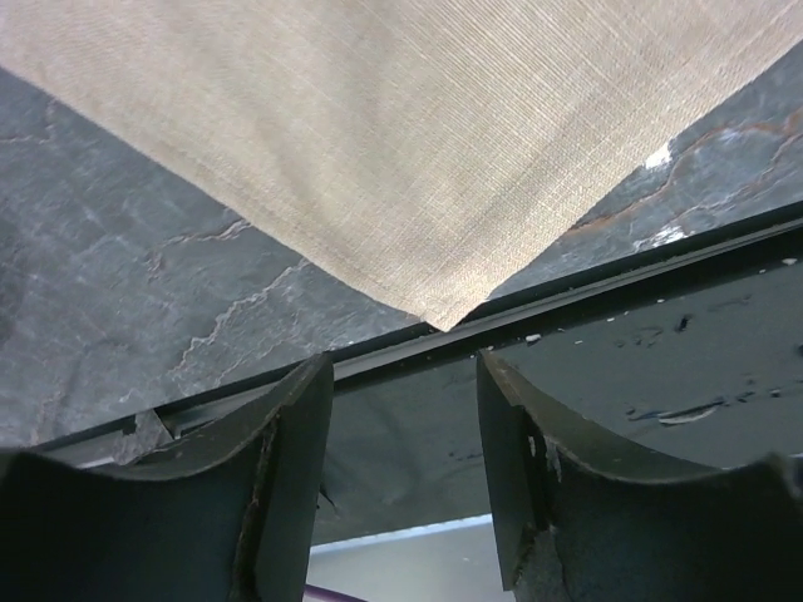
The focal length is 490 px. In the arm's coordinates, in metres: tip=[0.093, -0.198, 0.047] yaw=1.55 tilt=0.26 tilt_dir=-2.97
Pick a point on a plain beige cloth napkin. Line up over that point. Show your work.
Plain beige cloth napkin: pixel (414, 143)
Where the gripper would land: (409, 290)
Gap right in the image ~ 0.002 m
Gap up in the image ~ 0.055 m
Image right, in the arm's axes = (cos(yaw), sin(yaw)) = (cos(1.55), sin(1.55)) = (0.021, 1.000)
Image up, in the arm's axes = (-sin(yaw), cos(yaw)) = (-1.000, 0.021)
Move = gap right * image right + gap up * image up = 0.002 * (0.021, 1.000) + 0.055 * (-1.000, 0.021) = (-0.055, 0.003) m
New position = tip + move = (0.093, -0.198) + (-0.055, 0.003) = (0.038, -0.195) m
Distance to move = sqrt((-0.055)**2 + 0.003**2) = 0.055 m
Already lined up (within 0.02 m)? 0.055 >= 0.02, so no
